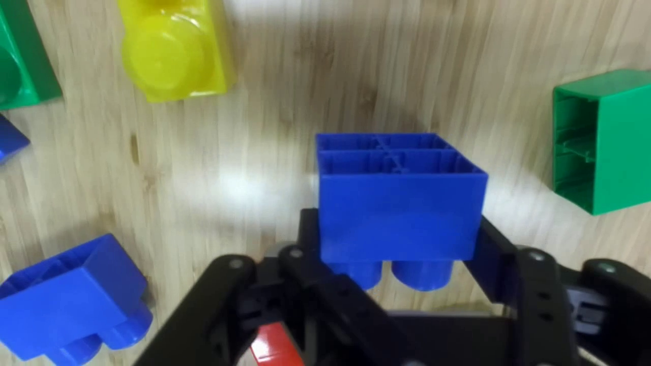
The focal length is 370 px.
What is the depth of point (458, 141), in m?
0.201
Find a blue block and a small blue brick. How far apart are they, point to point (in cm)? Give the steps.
Blue block: at (403, 187), depth ≈ 13.3 cm
Small blue brick: at (17, 140), depth ≈ 17.5 cm
Difference across the image ≈ 17.4 cm
Depth difference = 17.5 − 13.3 = 4.2 cm
Total distance = √(difference across the image² + depth difference²) = √(17.4² + 4.2²) = 17.9 cm
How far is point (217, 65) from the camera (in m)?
0.136
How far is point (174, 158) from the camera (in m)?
0.193
